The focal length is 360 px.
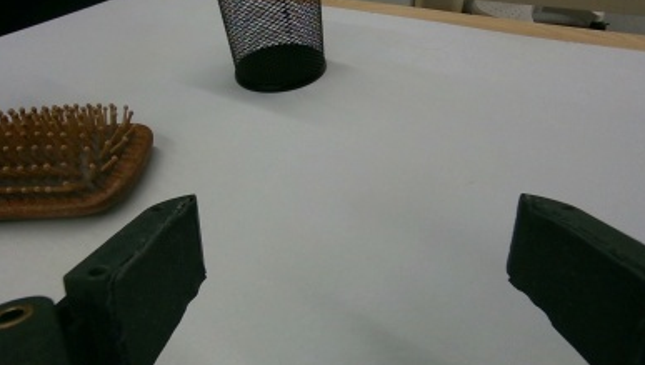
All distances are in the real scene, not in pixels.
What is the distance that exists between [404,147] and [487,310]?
0.115 m

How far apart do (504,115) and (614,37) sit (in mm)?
232

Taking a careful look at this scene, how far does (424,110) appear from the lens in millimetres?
264

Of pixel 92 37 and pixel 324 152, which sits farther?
pixel 92 37

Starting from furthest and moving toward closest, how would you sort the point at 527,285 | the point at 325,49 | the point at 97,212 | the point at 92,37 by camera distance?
the point at 92,37
the point at 325,49
the point at 97,212
the point at 527,285

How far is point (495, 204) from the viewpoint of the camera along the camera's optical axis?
19.3cm

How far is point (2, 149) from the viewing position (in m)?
0.214

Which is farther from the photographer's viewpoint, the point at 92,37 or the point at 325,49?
the point at 92,37

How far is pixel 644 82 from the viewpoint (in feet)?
0.875

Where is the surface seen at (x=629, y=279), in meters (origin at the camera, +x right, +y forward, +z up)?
(0.055, 0.064, -0.017)

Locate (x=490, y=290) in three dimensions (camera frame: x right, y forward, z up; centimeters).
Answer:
(7.4, 15.7, -4.8)

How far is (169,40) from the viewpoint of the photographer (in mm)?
410

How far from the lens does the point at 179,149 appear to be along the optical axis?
254 mm

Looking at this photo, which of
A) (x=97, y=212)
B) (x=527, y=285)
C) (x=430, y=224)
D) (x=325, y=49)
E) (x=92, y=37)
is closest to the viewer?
(x=527, y=285)

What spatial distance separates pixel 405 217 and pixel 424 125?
0.086m

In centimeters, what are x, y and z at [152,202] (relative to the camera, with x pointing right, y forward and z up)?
(-10.2, 21.7, -1.2)

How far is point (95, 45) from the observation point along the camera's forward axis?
0.418m

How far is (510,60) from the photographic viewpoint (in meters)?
0.309

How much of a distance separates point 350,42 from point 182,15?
9.81 inches

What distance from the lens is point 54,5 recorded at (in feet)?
3.976

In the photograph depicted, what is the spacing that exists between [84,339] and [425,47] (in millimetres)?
351

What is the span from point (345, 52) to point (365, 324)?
27.0cm

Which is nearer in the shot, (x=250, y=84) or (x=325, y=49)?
(x=250, y=84)
